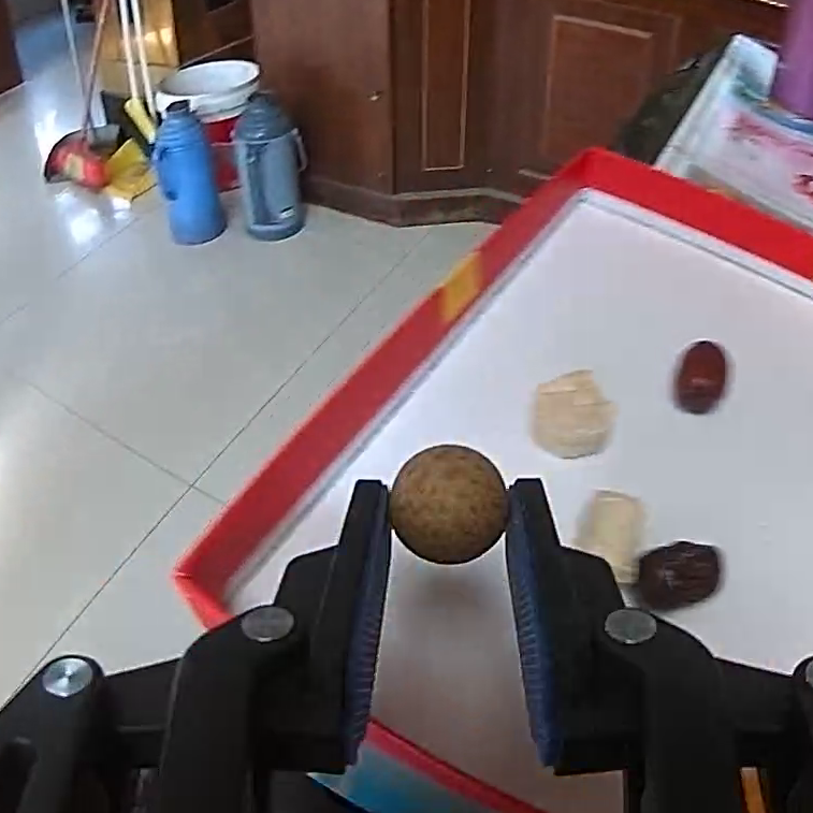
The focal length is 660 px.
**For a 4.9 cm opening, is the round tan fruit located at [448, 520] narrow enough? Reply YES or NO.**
YES

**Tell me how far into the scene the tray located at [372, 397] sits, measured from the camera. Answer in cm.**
about 19.7 cm

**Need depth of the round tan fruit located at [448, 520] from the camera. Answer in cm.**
about 11.1 cm

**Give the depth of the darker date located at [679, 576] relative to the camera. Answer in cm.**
about 15.5 cm

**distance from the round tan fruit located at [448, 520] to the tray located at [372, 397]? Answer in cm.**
about 9.0 cm

